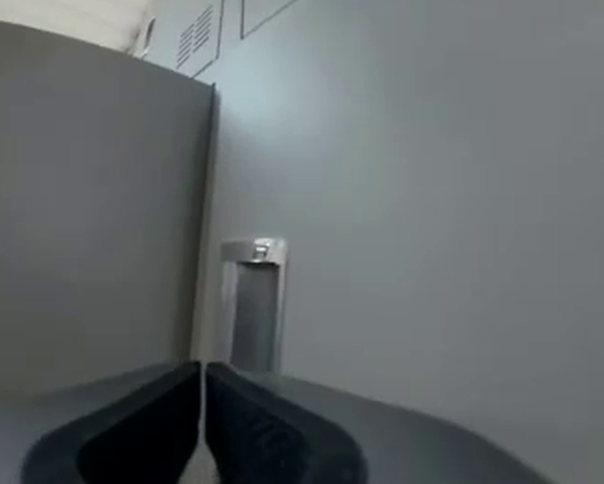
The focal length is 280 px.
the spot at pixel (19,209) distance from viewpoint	0.105 m.
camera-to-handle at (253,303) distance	0.146 m.
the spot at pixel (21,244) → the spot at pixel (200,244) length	0.120 m.
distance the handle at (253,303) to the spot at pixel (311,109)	0.109 m.
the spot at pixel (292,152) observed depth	0.151 m.
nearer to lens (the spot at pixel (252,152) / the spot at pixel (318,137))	The spot at pixel (318,137).
